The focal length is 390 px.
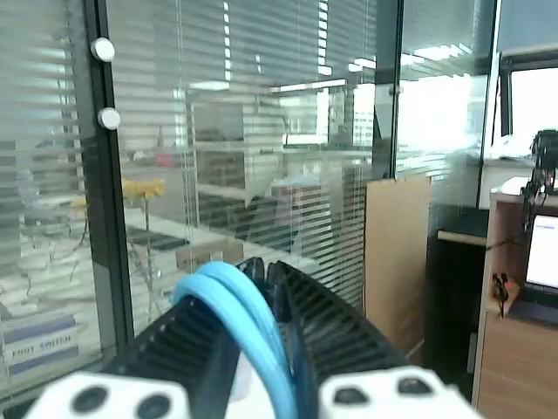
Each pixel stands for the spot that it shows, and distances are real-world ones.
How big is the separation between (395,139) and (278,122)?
1.645 ft

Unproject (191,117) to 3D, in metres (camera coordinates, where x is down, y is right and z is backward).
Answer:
(-0.158, -0.152, -0.714)

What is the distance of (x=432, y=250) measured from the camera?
1459 mm

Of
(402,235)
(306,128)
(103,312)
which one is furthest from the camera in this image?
(402,235)

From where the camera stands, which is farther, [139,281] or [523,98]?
[523,98]

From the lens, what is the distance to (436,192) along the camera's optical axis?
1454mm

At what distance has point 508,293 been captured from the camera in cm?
111.4

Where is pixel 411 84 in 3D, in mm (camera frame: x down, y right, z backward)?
(-374, 425, -1229)

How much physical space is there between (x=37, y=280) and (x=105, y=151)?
215 mm

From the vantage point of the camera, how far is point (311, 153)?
38.07 inches

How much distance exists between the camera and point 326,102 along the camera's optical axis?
0.974 m

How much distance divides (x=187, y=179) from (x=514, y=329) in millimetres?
943

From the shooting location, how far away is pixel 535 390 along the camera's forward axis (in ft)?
3.402

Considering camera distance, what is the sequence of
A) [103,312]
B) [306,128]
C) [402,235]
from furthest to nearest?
1. [402,235]
2. [306,128]
3. [103,312]

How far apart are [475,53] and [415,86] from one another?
0.491 m

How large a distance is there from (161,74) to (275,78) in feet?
0.881

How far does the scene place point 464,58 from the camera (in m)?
1.460

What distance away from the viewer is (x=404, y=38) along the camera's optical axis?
116.4 cm

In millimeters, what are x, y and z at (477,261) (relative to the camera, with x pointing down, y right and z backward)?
(220, 784, -1536)

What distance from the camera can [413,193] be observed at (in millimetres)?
1312

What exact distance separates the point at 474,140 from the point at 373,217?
800 mm

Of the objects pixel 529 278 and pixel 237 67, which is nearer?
pixel 237 67

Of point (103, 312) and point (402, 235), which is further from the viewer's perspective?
point (402, 235)
